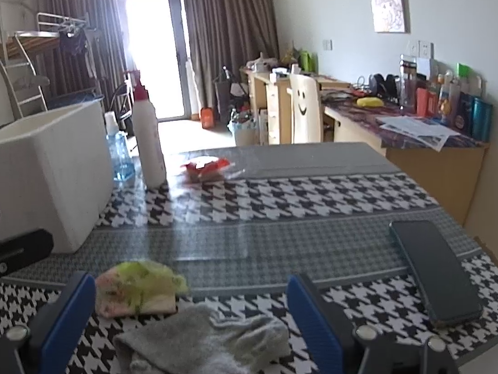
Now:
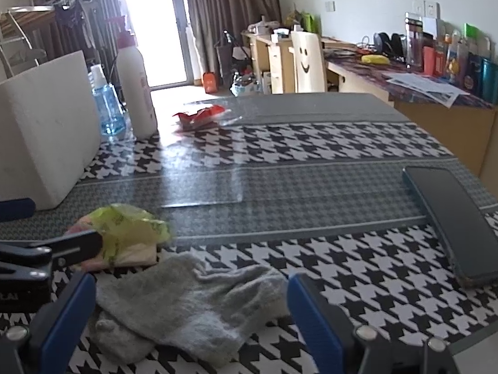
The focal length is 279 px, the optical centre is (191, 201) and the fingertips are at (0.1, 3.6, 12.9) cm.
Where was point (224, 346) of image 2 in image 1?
out of view
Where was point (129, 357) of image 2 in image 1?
out of view
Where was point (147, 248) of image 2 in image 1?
[168, 298]
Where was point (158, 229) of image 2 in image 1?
[177, 282]
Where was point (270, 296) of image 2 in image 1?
[274, 340]
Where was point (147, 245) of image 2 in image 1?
[167, 296]
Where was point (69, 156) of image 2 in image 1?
[86, 203]
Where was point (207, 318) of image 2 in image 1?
[223, 358]
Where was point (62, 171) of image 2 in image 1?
[80, 218]
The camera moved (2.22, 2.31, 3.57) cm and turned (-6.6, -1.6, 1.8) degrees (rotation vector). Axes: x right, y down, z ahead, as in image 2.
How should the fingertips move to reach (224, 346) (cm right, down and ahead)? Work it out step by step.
Match in image 1: out of view, so can't triangulate
Estimated depth ≈ 13.6 cm
Right of the camera ≈ 1.8 cm
Down from the camera ≈ 7.9 cm
Offset = (right, down, depth) − fingertips = (1.8, 7.9, 13.6) − (0.1, 3.6, 12.9) = (1.7, 4.3, 0.7) cm
Is that point where the fingertips would close? no
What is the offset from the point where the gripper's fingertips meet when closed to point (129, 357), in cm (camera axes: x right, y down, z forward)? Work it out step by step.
Match in image 1: out of view, so can't triangulate
Estimated depth ≈ 14.1 cm
Right of the camera ≈ -3.6 cm
Down from the camera ≈ 9.1 cm
Offset = (right, down, depth) − fingertips = (-3.6, 9.1, 14.1) − (0.1, 3.6, 12.9) = (-3.7, 5.5, 1.2) cm
Is that point where the fingertips would close? no
